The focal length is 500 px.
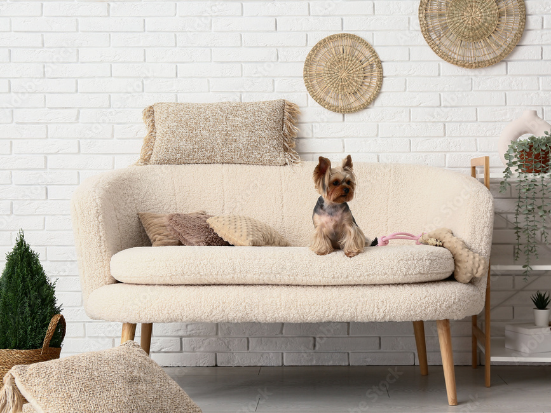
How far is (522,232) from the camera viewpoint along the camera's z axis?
229cm

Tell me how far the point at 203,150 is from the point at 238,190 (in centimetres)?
27

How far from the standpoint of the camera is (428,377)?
226 cm

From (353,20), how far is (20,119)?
182cm

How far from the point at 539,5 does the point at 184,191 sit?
6.73 ft

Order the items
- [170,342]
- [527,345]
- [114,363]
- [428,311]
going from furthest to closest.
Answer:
1. [170,342]
2. [527,345]
3. [428,311]
4. [114,363]

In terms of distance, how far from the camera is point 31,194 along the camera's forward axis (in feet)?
8.60

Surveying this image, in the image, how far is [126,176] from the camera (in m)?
2.25

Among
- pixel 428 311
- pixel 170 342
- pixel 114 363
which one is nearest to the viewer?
pixel 114 363

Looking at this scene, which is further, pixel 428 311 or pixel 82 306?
pixel 82 306

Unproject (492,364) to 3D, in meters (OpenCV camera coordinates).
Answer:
(1.09, 0.79, 2.47)

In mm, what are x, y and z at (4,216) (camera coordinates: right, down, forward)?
(-1403, 51, 2616)

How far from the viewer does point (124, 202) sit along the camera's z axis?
215cm

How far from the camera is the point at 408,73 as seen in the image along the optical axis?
2588mm

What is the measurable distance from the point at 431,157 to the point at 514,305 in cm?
87

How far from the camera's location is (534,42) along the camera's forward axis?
2.55m

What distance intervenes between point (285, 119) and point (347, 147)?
0.36m

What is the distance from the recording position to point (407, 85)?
2590 millimetres

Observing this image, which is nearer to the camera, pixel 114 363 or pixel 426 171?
pixel 114 363

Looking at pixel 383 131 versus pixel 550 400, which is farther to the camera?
pixel 383 131

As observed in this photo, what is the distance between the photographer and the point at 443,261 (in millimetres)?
1758

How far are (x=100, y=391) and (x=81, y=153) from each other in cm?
164

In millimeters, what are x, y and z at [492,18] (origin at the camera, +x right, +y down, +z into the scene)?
(1123, -974, 2546)
